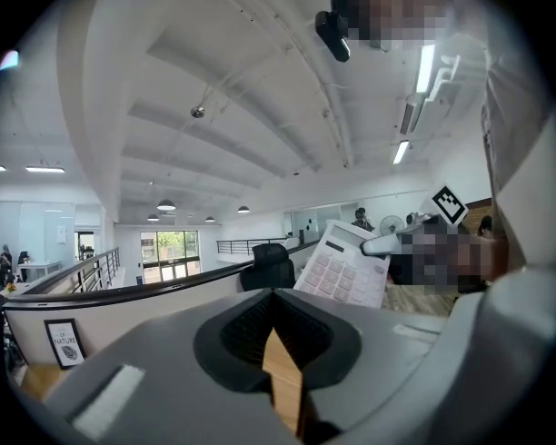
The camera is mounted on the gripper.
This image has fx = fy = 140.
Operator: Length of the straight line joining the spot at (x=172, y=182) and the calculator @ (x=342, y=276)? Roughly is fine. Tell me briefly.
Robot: ~5.8 m
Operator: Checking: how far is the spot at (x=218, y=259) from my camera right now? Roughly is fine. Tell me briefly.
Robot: Depth: 6.4 m.
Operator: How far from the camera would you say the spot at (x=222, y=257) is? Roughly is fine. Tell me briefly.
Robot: That's 6.4 m.
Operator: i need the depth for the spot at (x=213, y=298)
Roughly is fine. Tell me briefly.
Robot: Somewhere near 0.7 m.
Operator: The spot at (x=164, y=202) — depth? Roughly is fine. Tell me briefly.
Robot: Roughly 3.0 m from the viewpoint.
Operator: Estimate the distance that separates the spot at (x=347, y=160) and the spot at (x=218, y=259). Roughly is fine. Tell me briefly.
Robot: The distance is about 7.0 m.
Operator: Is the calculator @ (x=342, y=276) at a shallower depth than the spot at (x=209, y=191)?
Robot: Yes
